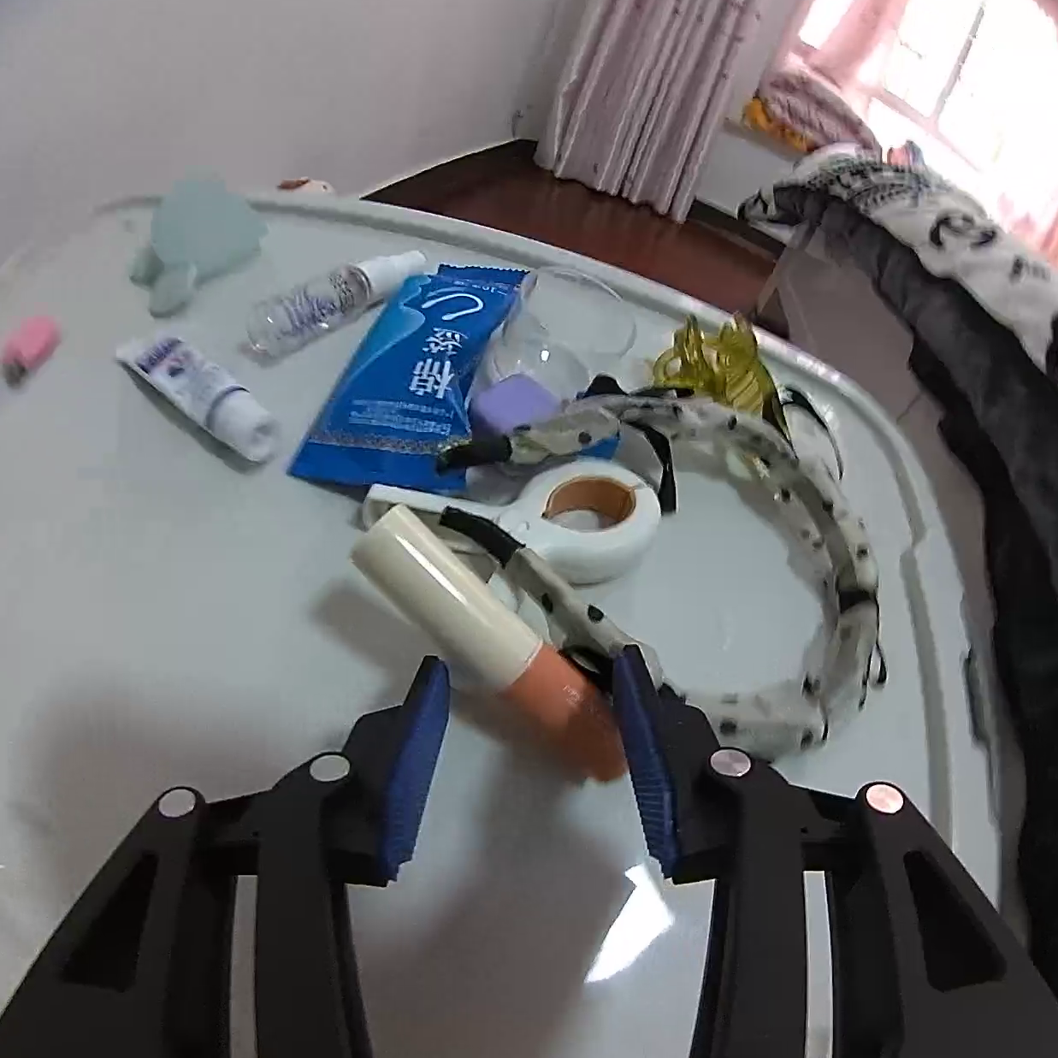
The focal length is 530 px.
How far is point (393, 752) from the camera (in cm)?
8.1
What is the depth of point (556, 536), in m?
0.15
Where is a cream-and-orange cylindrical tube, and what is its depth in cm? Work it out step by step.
Location: (400, 553)
Opposite edges: (475, 673), (524, 622)
Size in the image = √((524 − 475)² + (673 − 622)²) = 71 px
Real size ≈ 1.5 cm
Distance = focal length × real size ÷ size in the image = 530 × 1.5 ÷ 71 = 11.2 cm
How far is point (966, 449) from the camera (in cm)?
30.7
